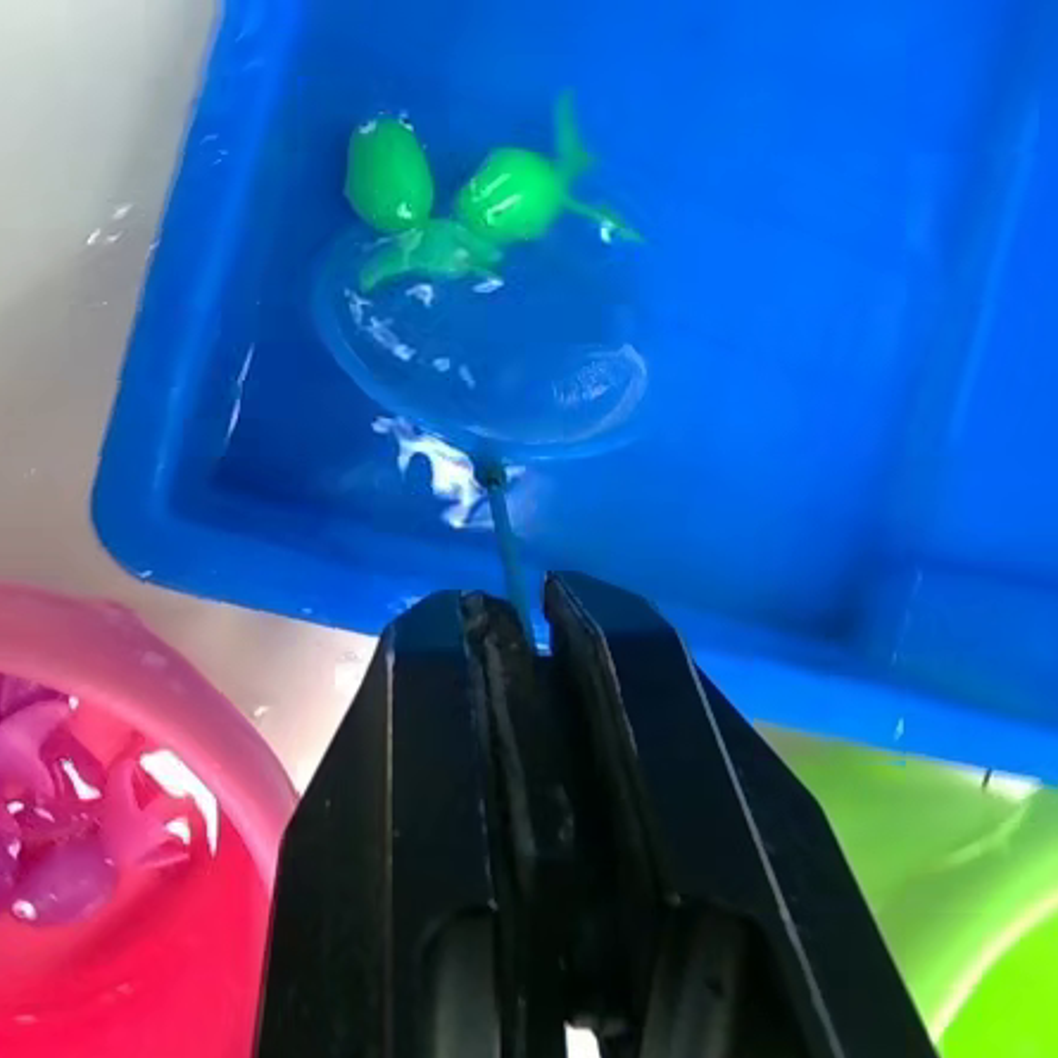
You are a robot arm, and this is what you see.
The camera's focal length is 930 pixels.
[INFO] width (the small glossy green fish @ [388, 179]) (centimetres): 1.7
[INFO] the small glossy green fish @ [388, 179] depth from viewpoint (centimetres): 17.8
